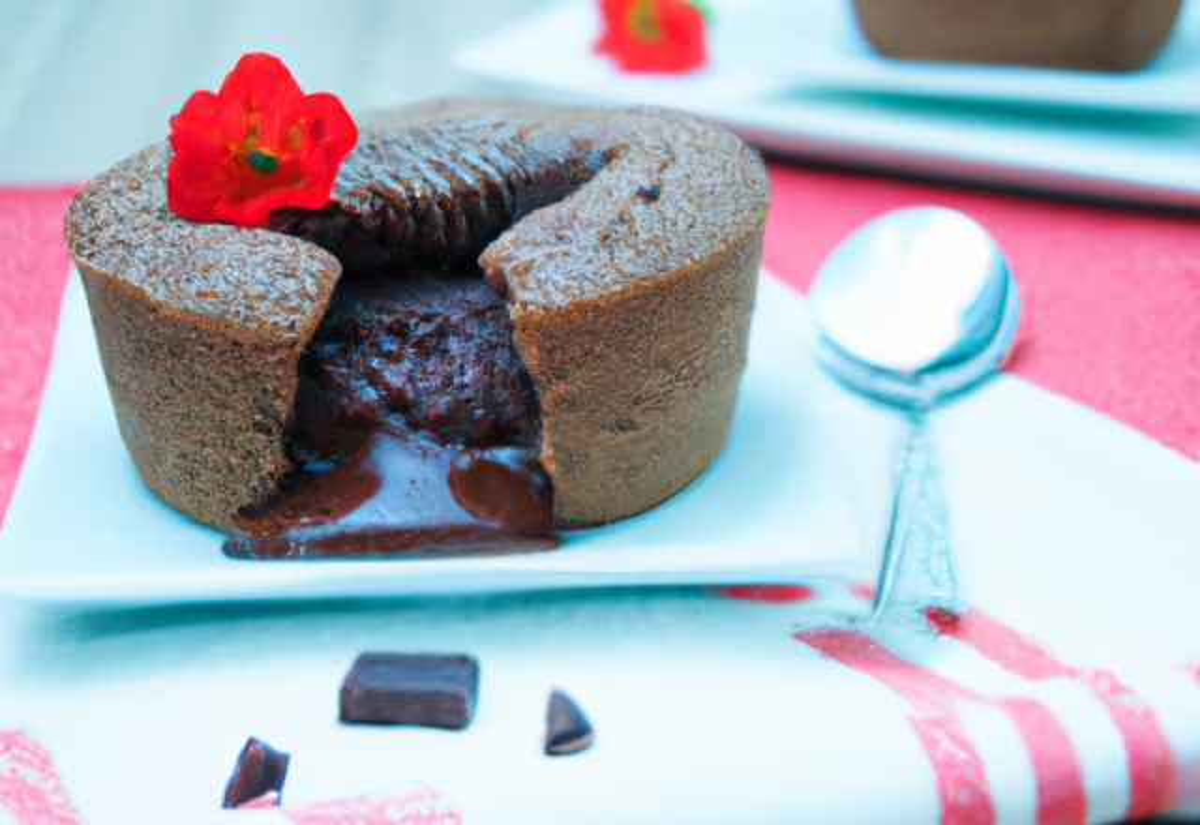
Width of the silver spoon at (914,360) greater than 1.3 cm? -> yes
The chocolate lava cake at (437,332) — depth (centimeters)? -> About 16.1 cm from the camera.
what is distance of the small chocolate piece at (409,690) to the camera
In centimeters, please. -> 14.4 cm, roughly.
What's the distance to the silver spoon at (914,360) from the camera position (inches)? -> Approximately 7.5 in.
